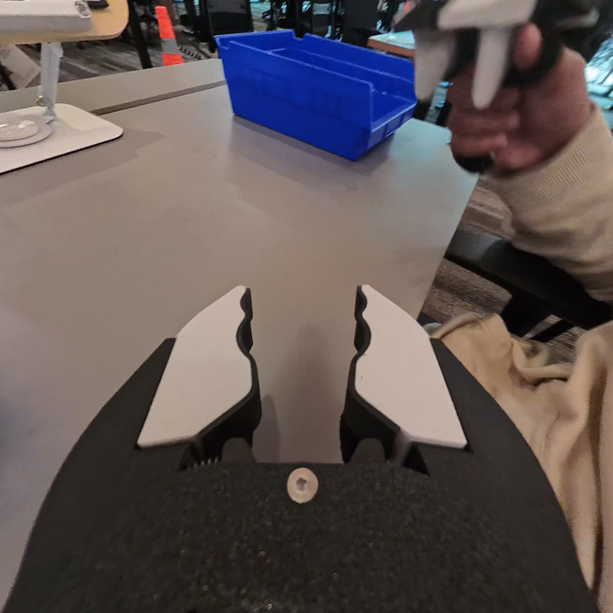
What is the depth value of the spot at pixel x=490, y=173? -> 27.9 centimeters from the camera.
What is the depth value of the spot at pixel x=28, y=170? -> 31.4 centimeters from the camera.
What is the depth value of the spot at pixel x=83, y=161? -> 33.8 centimeters from the camera.
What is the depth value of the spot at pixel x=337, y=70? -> 51.2 centimeters from the camera.
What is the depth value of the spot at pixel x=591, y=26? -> 18.1 centimeters from the camera.
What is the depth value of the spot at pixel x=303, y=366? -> 19.9 centimeters from the camera.
